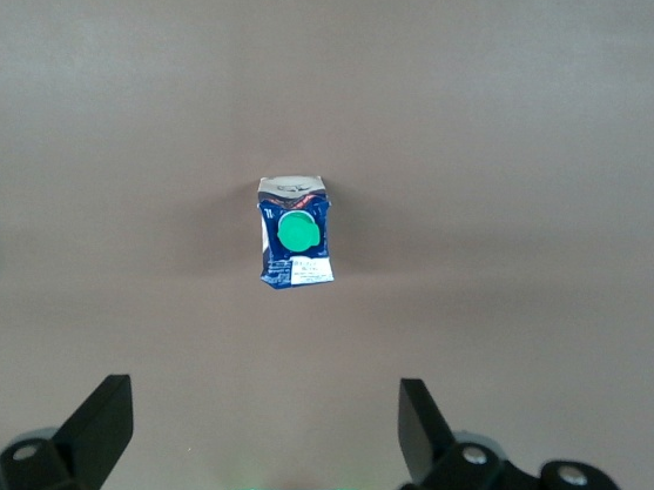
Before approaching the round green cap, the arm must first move 1.2 cm right and 2.7 cm up.
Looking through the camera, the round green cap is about 37.8 cm away.
